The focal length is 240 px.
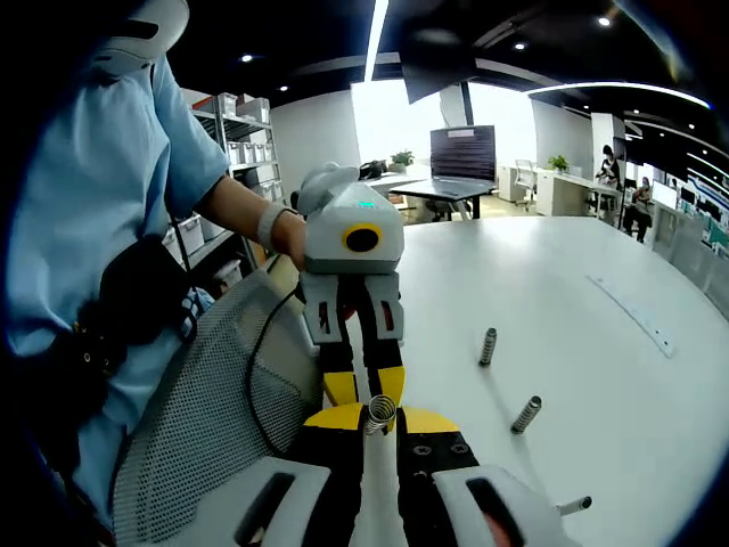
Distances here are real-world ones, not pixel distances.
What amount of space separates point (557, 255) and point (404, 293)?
438 mm

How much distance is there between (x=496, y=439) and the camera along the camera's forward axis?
194mm

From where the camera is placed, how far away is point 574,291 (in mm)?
370

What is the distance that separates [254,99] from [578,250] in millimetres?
3454

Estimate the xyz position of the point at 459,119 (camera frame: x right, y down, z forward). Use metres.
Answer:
(1.610, -3.282, 3.558)

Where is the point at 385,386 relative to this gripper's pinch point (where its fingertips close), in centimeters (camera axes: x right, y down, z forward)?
(0.3, 0.6, 3.5)

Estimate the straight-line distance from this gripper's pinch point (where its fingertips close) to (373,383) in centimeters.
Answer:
4.2

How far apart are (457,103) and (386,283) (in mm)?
5072

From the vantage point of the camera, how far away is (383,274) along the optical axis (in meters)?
0.209

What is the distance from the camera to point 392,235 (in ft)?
0.560

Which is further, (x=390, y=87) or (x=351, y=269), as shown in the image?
(x=390, y=87)

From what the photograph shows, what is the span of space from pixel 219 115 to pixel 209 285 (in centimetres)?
146.3

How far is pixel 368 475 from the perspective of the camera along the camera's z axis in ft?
0.608

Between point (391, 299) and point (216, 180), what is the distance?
29.6 cm

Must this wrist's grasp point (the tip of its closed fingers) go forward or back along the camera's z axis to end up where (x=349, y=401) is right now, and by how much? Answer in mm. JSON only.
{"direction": "forward", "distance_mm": 24}

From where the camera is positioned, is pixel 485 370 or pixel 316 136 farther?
pixel 316 136

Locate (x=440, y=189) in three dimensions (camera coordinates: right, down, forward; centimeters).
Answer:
(23.8, -37.1, 81.0)

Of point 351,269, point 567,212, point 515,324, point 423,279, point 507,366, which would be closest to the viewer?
point 351,269

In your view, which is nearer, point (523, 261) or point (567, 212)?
point (523, 261)

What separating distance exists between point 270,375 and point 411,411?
220 mm

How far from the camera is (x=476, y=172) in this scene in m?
0.819

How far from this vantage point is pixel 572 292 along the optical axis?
369mm

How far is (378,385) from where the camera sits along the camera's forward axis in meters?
0.161

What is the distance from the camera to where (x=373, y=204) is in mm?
158

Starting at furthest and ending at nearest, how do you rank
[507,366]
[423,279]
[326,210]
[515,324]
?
[423,279]
[515,324]
[507,366]
[326,210]

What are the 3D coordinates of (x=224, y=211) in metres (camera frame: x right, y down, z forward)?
(-0.206, -0.109, 0.272)

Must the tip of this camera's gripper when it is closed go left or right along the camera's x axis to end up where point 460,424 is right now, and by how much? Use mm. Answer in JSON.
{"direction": "right", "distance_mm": 88}
